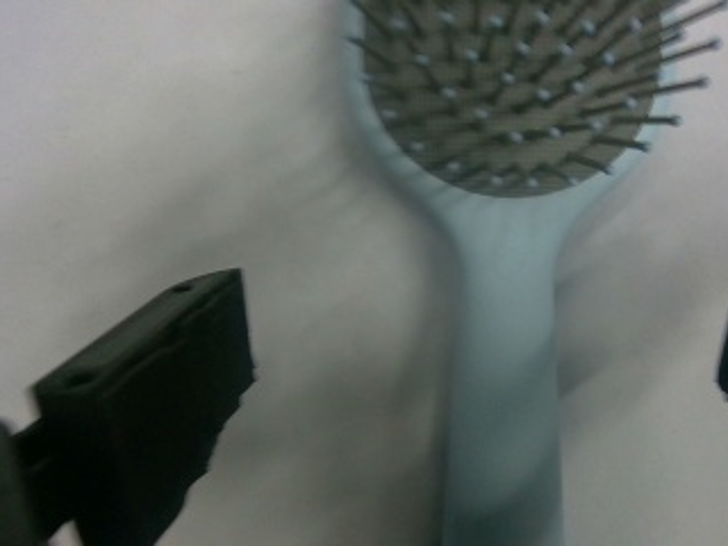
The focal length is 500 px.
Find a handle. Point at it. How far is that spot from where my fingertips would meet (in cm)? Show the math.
Where the fingertips would meet: at (481, 306), depth ≈ 11.4 cm
Handle: at (503, 494), depth ≈ 10.6 cm
Forward = object depth - fingertip depth = 10.6 - 11.4 = -0.8 cm
Right of the fingertips ≈ 0.4 cm
Down from the fingertips ≈ 4.0 cm
Straight-line distance = √(forward² + right² + down²) = √((-0.8)² + 0.4² + 4.0²) = 4.1 cm
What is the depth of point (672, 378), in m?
0.13
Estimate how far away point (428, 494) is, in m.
0.13
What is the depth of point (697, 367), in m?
0.13
